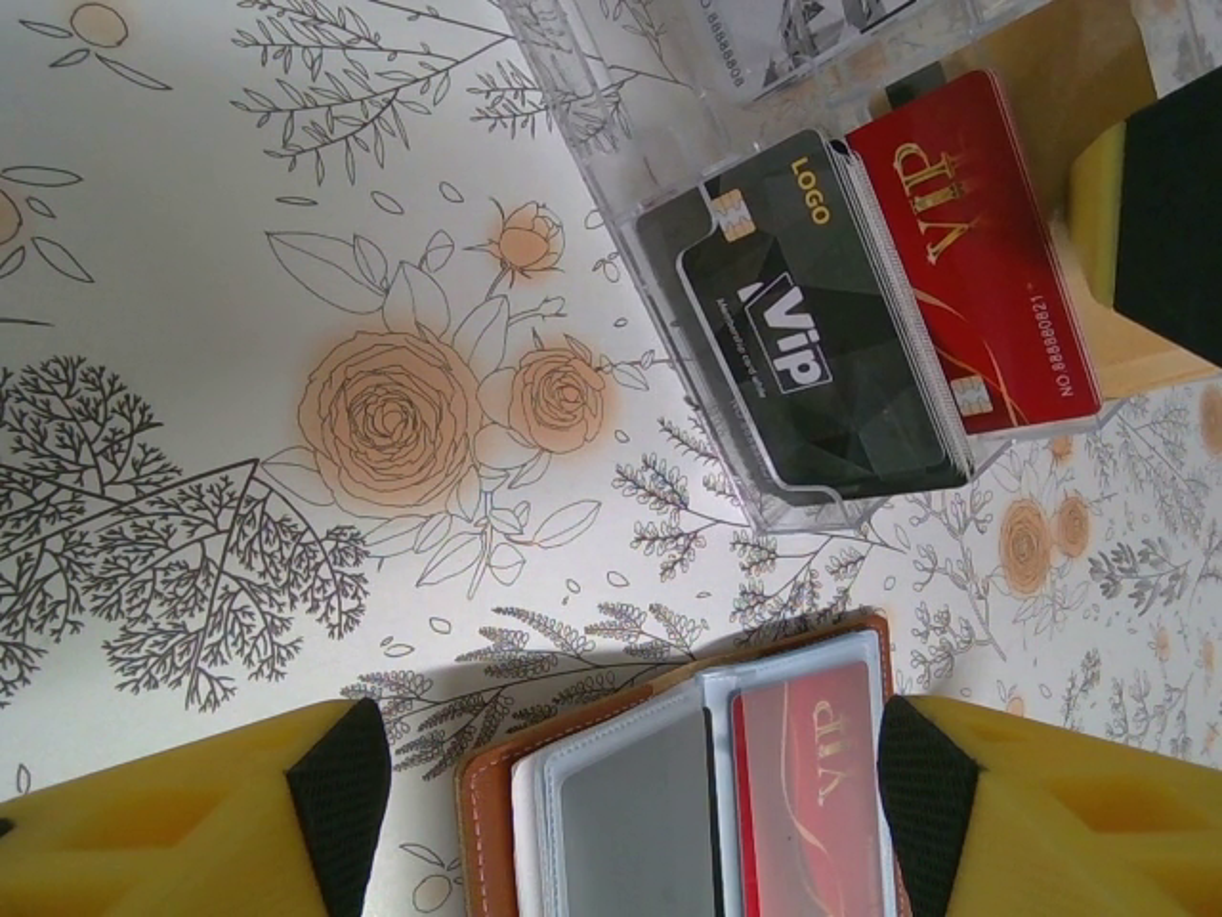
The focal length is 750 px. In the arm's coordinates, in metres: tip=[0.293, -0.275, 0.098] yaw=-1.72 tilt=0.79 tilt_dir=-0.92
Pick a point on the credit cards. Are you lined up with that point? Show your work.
Credit cards: pixel (812, 335)
Going straight down, the gripper lands at: (409, 647)
Offset right in the picture ~ 0.088 m
Offset up in the picture ~ 0.073 m
Picture right, in the arm's axes = (cos(yaw), sin(yaw)) = (cos(-1.72), sin(-1.72)) = (-0.149, -0.989)
Picture up, in the arm's axes = (-sin(yaw), cos(yaw)) = (0.989, -0.149)
Move = offset right * picture right + offset up * picture up = 0.088 * (-0.149, -0.989) + 0.073 * (0.989, -0.149) = (0.059, -0.098) m
Target = tip + move = (0.293, -0.275) + (0.059, -0.098) = (0.352, -0.373) m
Length of the move = sqrt(0.059**2 + (-0.098)**2) = 0.114 m
Lined up (within 0.02 m)? 0.114 >= 0.02, so no
